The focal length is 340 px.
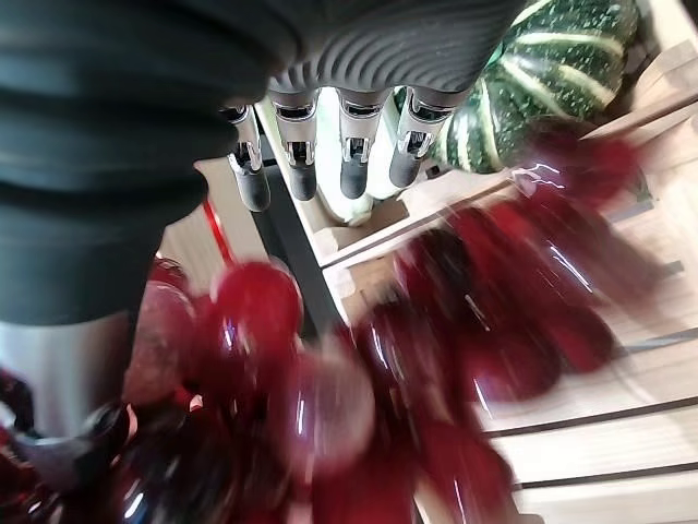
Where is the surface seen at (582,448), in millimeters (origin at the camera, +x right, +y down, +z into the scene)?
(319, 215, 447)

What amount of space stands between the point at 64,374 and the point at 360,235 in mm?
372

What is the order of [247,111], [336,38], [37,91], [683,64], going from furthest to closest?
[683,64], [247,111], [336,38], [37,91]

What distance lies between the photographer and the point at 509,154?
33.8cm

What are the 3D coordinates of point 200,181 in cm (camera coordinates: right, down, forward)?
(-2.4, -1.8, 6.2)

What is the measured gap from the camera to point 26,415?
0.08 m

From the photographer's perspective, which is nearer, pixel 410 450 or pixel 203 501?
pixel 203 501

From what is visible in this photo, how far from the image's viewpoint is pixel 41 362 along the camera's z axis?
0.234 ft

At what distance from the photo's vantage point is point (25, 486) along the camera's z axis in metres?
0.09

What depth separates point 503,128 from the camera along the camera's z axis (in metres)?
0.33

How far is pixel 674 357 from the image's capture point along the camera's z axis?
0.39 metres

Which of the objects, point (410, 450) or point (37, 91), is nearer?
point (37, 91)

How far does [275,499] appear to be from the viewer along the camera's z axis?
111 millimetres

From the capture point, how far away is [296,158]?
0.16 metres

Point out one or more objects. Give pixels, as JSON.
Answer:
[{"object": "grapes", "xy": [480, 317]}, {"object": "green striped squash", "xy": [556, 64]}]

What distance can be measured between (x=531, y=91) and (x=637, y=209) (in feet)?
0.65

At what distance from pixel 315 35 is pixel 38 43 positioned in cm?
4.0

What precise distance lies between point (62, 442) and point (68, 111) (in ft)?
0.28
